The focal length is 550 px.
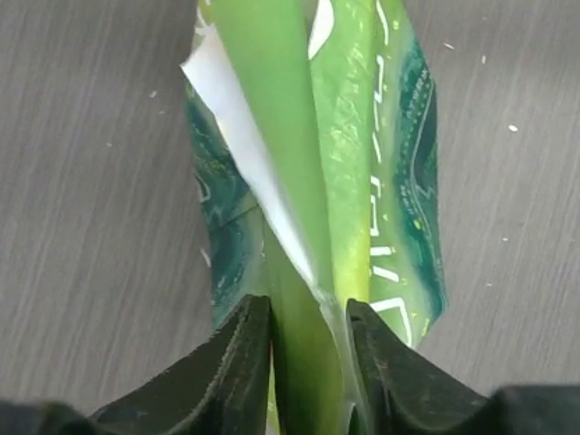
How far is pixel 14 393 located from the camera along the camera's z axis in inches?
15.77

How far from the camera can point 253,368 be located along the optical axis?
0.348ft

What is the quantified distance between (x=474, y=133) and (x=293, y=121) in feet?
1.01

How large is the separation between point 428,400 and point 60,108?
0.39m

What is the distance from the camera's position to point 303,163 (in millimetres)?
118

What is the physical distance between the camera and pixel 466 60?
0.39 metres

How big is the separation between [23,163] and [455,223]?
31.6 centimetres

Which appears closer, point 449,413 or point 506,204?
point 449,413

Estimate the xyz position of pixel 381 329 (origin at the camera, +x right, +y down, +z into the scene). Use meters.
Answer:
(0.019, 0.024, 0.114)

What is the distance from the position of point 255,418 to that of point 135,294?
30.7 centimetres

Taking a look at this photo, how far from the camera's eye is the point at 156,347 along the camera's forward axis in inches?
15.65

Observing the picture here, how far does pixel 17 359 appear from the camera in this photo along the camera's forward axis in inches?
15.81

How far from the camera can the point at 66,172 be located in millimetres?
405

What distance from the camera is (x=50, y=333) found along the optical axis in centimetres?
40.1

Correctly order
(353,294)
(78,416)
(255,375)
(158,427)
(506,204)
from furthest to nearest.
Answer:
(506,204) > (353,294) > (255,375) > (158,427) > (78,416)

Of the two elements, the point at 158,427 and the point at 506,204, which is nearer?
the point at 158,427

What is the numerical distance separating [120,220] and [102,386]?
12.1 cm

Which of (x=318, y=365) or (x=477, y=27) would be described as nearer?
(x=318, y=365)

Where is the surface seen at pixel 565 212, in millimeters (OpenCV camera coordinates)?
(200, -4, 387)

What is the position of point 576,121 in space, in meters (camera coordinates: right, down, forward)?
(0.208, -0.070, 0.389)

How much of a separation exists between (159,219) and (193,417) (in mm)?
344

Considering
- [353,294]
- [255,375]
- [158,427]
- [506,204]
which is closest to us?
[158,427]

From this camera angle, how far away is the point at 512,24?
0.39 metres
